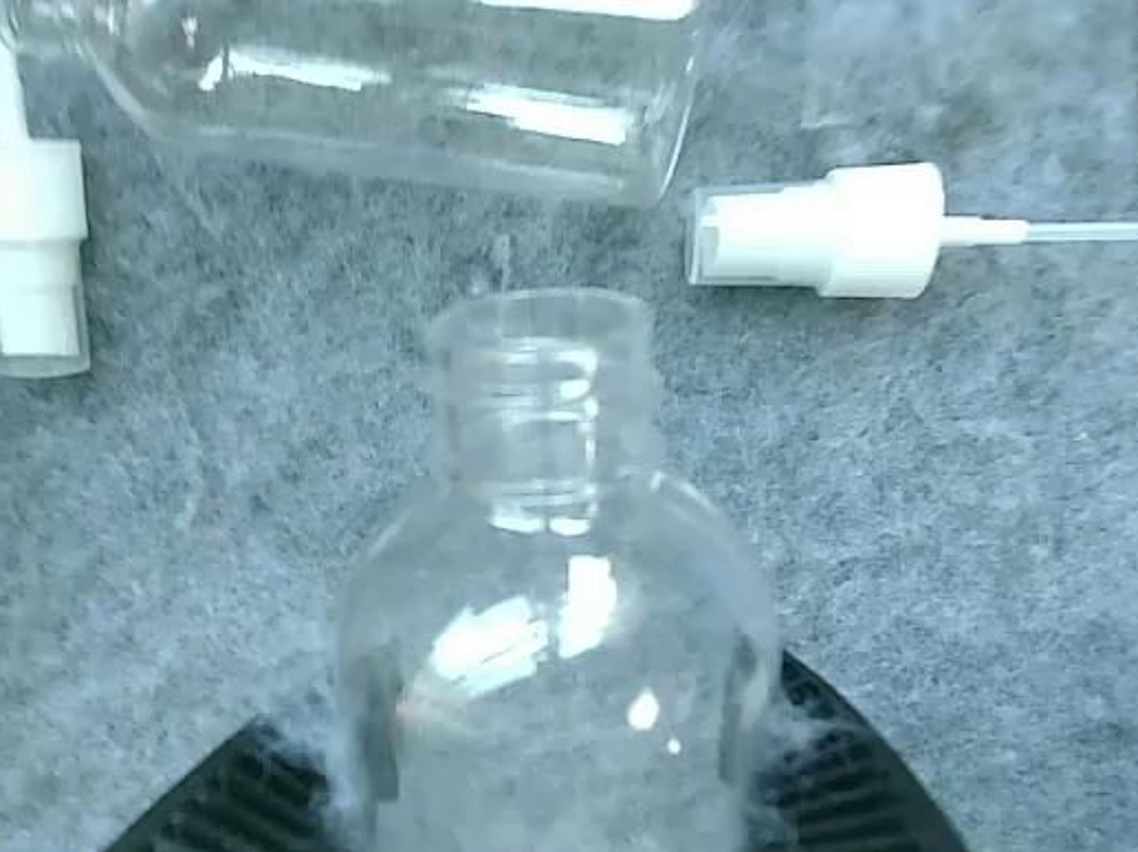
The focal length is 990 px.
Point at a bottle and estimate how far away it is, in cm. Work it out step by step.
Position in the image: (538, 97)
Edges: (119, 102), (692, 102)
Apparent size = 692 - 119 = 573 px
True size: about 10.2 cm
Depth = focal length * true size / apparent size = 990 * 10.2 / 573 = 17.6 cm
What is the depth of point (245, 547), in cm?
20.9
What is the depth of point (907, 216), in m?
0.162
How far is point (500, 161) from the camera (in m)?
0.179
